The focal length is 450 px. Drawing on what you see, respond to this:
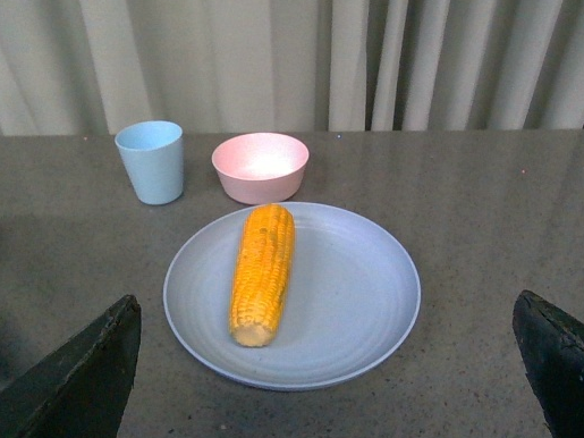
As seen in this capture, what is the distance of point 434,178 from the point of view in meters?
0.598

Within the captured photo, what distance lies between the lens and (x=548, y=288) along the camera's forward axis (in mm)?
432

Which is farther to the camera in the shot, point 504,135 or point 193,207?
point 504,135

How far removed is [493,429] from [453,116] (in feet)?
1.683

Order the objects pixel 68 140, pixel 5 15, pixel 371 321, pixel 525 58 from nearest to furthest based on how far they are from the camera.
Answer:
pixel 371 321, pixel 5 15, pixel 525 58, pixel 68 140

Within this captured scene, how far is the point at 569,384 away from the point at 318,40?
630 mm

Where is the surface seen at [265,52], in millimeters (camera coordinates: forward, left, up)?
(627, 37, 234)

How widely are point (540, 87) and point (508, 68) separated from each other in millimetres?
64

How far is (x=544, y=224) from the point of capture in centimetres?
51.6

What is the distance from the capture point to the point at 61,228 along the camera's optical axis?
51.1 centimetres

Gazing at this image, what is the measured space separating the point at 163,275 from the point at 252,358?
5.51 inches

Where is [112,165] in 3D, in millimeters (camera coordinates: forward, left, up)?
(628, 252, 76)

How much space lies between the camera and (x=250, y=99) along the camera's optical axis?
0.675m

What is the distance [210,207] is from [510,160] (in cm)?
42.5

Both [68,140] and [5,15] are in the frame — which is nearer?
[5,15]

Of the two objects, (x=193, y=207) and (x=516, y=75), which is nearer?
(x=193, y=207)

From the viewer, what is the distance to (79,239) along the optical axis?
0.495 meters

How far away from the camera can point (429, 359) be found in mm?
368

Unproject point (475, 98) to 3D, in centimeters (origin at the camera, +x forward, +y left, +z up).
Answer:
(70.5, -28.9, 19.1)

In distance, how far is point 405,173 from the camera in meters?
0.609

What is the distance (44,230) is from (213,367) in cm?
30.2

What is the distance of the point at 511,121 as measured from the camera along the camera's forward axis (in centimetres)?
71.3

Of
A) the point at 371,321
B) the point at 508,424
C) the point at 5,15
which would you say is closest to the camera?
the point at 508,424
